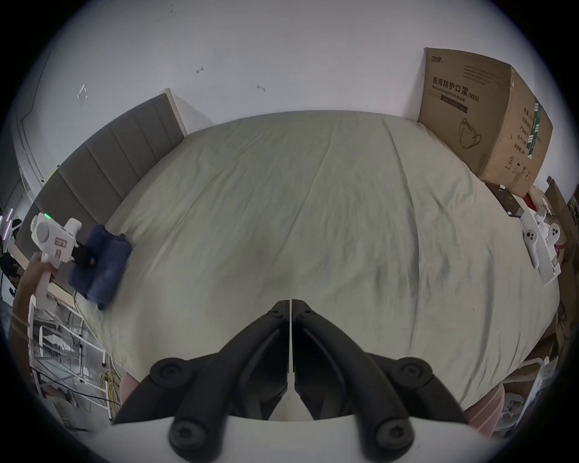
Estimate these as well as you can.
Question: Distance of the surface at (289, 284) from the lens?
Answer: Looks like 234 millimeters.

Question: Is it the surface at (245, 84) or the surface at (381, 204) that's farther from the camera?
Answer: I'd go with the surface at (245, 84).

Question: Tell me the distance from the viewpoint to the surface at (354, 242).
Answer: Its depth is about 261 millimeters.

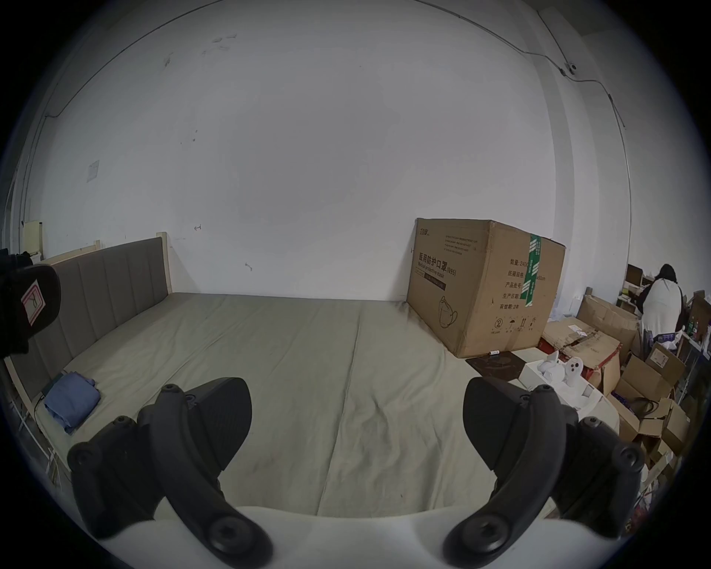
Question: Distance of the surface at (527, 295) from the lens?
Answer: Looks like 640 millimeters.

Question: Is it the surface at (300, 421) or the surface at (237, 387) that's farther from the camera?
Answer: I'd go with the surface at (300, 421).

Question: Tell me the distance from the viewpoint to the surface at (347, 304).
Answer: Its depth is about 1103 millimeters.

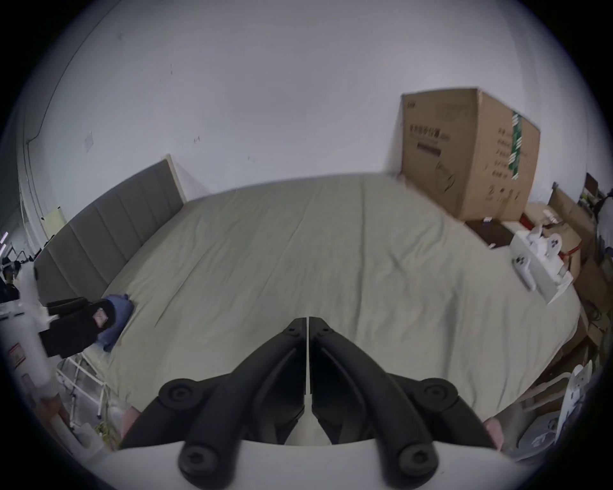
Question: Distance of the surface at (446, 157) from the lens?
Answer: Looks like 524 millimeters.

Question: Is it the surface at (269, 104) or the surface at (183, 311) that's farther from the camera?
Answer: I'd go with the surface at (269, 104).

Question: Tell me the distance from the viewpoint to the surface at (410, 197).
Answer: Its depth is about 689 millimeters.

